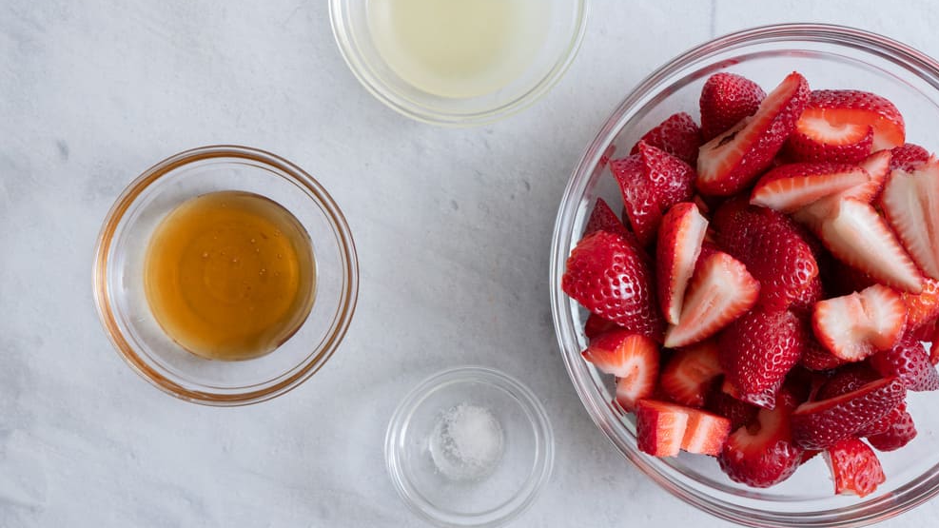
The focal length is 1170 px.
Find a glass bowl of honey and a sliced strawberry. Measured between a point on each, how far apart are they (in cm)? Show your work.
Glass bowl of honey: at (224, 276), depth ≈ 41.5 cm
Sliced strawberry: at (862, 241), depth ≈ 37.1 cm
Gap across the image ≈ 21.6 cm
Depth gap = 41.5 - 37.1 = 4.4 cm
Distance = √(gap across the image² + depth gap²) = √(21.6² + 4.4²) = 22.0 cm
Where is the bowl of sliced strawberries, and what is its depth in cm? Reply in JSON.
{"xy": [804, 278], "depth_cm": 36.3}
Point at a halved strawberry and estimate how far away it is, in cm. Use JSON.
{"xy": [752, 141], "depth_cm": 36.9}
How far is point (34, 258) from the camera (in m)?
0.435
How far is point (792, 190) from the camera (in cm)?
37.2
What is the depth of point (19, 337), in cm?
43.5
